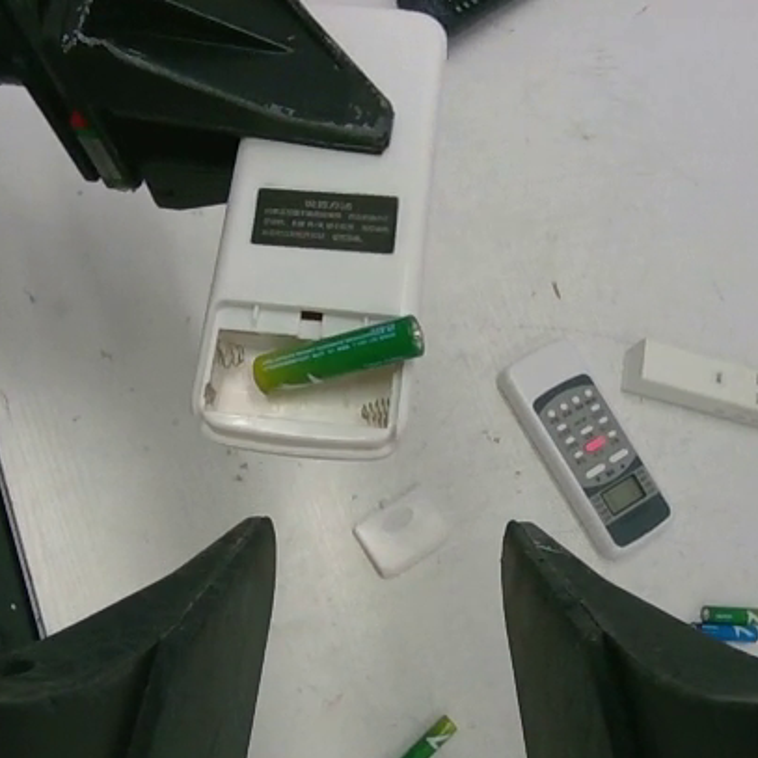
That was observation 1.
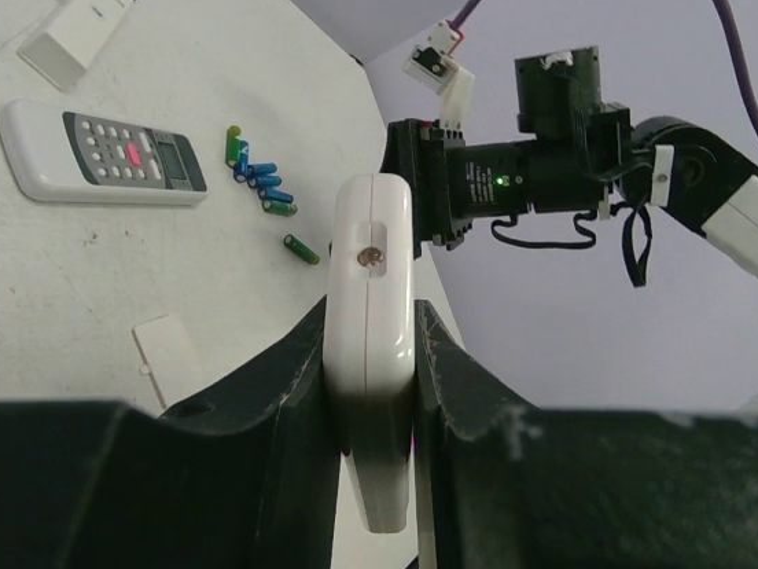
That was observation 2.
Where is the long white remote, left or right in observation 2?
left

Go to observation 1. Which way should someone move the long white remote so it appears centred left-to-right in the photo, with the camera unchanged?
left

